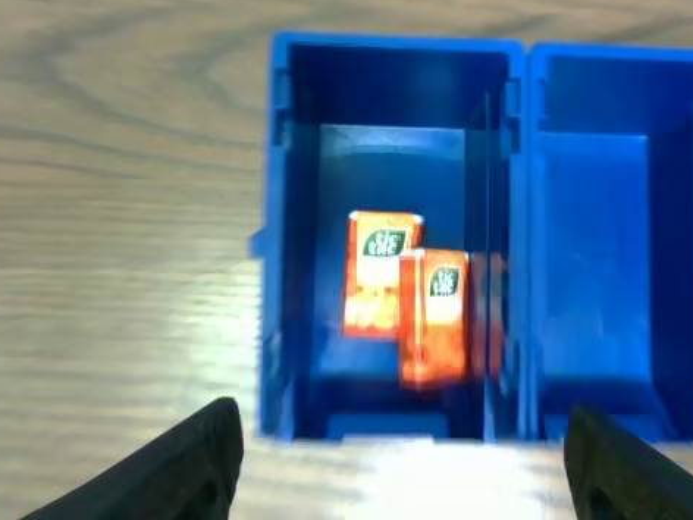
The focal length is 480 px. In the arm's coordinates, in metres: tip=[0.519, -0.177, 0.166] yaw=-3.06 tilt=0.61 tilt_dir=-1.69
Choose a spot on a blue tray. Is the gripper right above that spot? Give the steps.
Blue tray: at (649, 128)
Going straight down, the gripper lands at: (372, 361)
Error right in the picture ~ 0.146 m
Error up in the picture ~ 0.127 m
Picture right, in the arm's axes = (cos(yaw), sin(yaw)) = (cos(-3.06), sin(-3.06)) = (-0.997, -0.082)
Picture up, in the arm's axes = (-sin(yaw), cos(yaw)) = (0.082, -0.997)
Move = error right * picture right + error up * picture up = 0.146 * (-0.997, -0.082) + 0.127 * (0.082, -0.997) = (-0.135, -0.139) m
New position = tip + move = (0.519, -0.177) + (-0.135, -0.139) = (0.384, -0.316) m
Length of the move = sqrt((-0.135)**2 + (-0.139)**2) = 0.194 m
Lined up (within 0.02 m)? 0.194 >= 0.02, so no
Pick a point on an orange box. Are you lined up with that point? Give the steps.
Orange box: at (385, 232)
Going straight down, the gripper lands at: (372, 361)
Error right in the picture ~ 0.004 m
Error up in the picture ~ 0.063 m
Picture right, in the arm's axes = (cos(yaw), sin(yaw)) = (cos(-3.06), sin(-3.06)) = (-0.997, -0.082)
Picture up, in the arm's axes = (-sin(yaw), cos(yaw)) = (0.082, -0.997)
Move = error right * picture right + error up * picture up = 0.004 * (-0.997, -0.082) + 0.063 * (0.082, -0.997) = (0.001, -0.063) m
New position = tip + move = (0.519, -0.177) + (0.001, -0.063) = (0.520, -0.240) m
Length of the move = sqrt(0.001**2 + (-0.063)**2) = 0.063 m
Lined up (within 0.02 m)? 0.063 >= 0.02, so no
